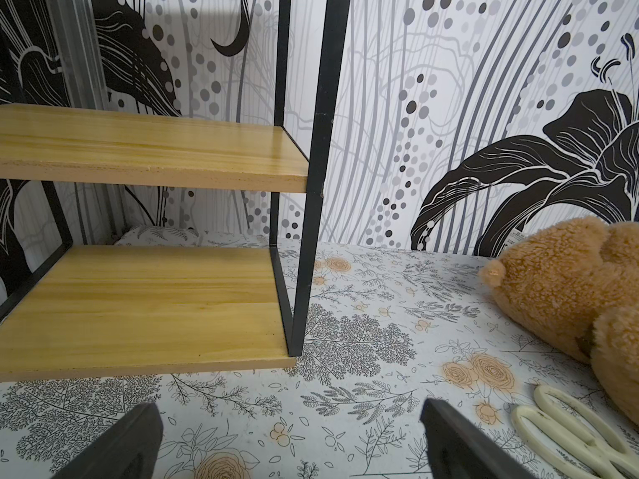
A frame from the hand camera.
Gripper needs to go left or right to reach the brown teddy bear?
right
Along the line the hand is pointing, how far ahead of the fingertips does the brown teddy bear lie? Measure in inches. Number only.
7.2
